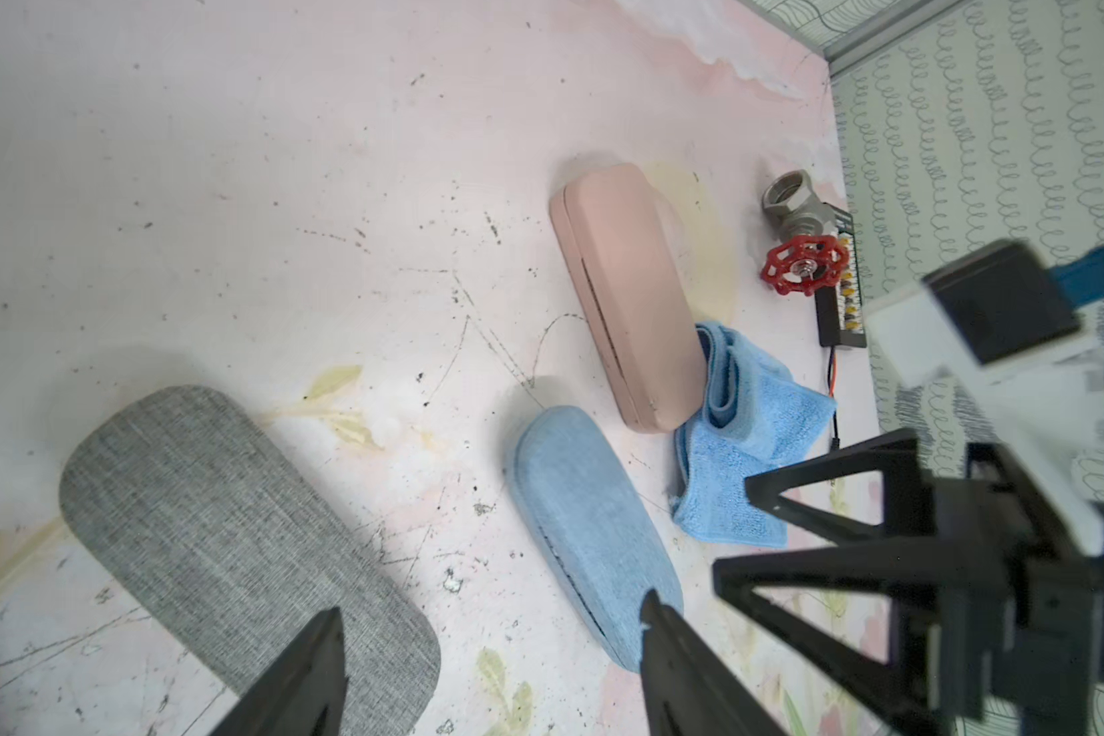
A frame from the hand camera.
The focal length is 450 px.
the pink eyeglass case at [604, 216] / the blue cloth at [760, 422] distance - 0.186 m
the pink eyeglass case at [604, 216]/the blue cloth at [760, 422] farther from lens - the blue cloth
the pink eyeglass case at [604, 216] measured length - 0.161 m
